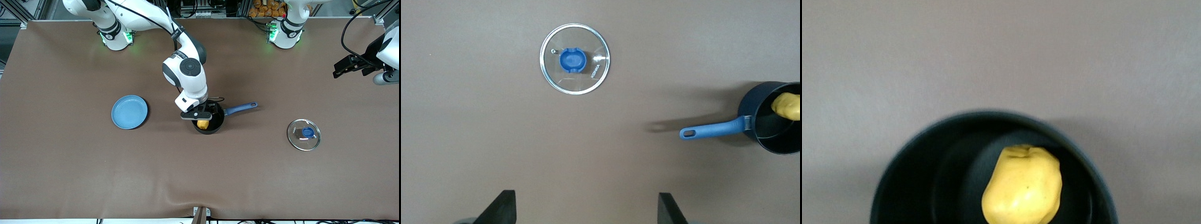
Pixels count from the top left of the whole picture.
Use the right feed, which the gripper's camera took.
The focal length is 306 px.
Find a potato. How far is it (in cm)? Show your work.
Pixel: (1021, 191)
Endpoints: (990, 177), (1059, 207)
Span in pixels = √((1059 - 990)² + (207 - 177)²) = 75 px
True span ≈ 5.5 cm
Distance from the camera = focal length × true span / span in pixels = 306 × 5.5 / 75 = 22.4 cm
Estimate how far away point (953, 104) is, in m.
0.293
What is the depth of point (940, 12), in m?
0.295
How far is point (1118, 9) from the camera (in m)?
0.276
